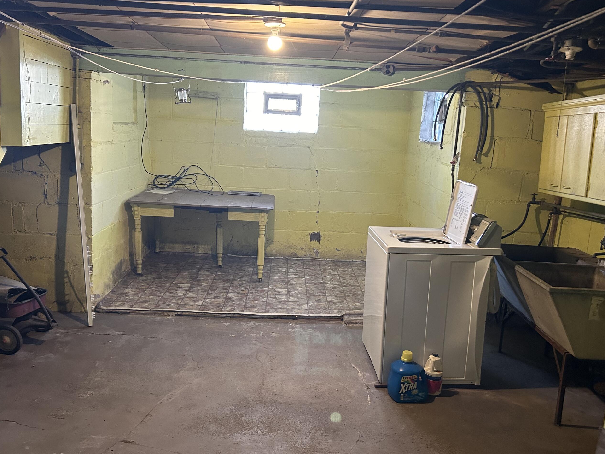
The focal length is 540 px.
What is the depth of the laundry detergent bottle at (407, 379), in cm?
329.0
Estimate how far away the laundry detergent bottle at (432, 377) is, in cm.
338.1
